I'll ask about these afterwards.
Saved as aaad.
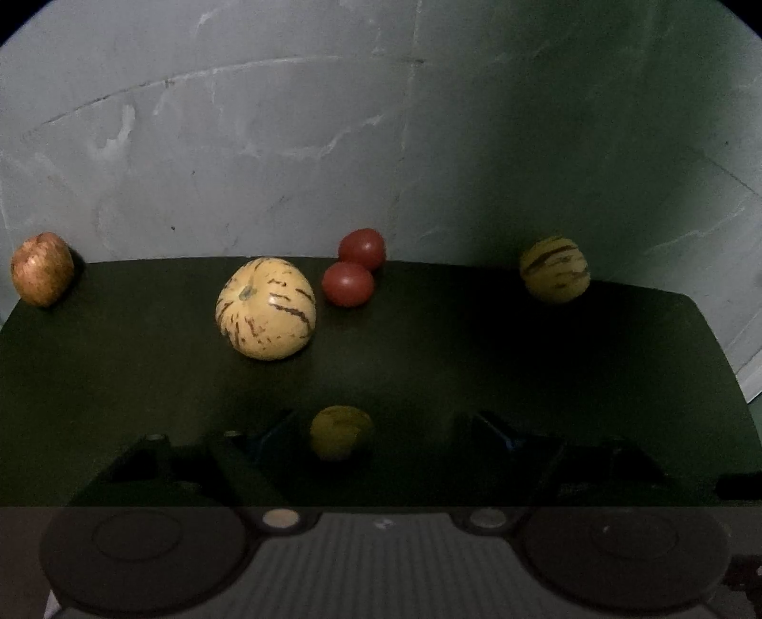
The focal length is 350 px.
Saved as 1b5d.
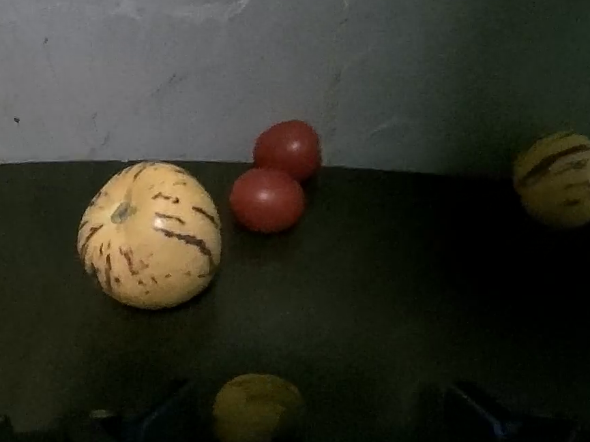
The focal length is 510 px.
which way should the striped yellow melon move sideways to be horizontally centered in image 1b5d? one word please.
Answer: right
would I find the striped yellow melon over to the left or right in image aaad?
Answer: left
